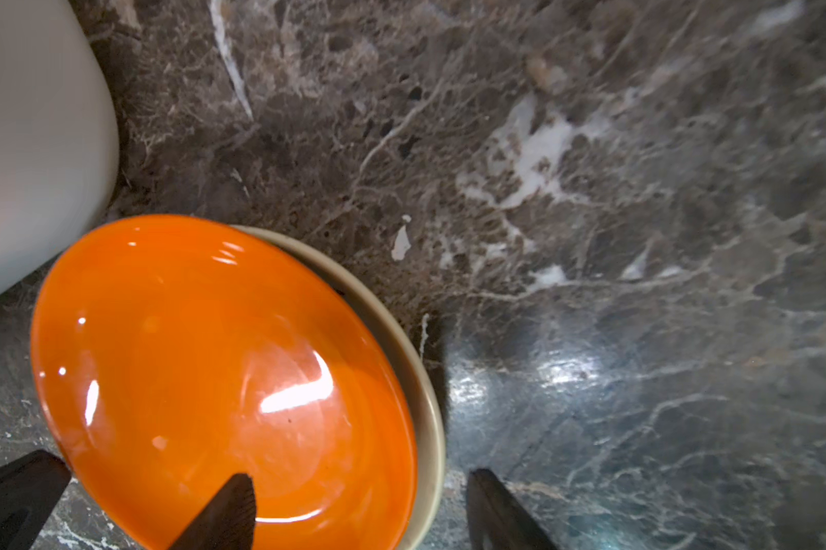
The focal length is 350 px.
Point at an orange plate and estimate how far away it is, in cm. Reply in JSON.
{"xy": [216, 394], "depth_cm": 13.7}
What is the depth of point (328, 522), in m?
0.135
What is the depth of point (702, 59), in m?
0.086
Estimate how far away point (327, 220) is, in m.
0.125
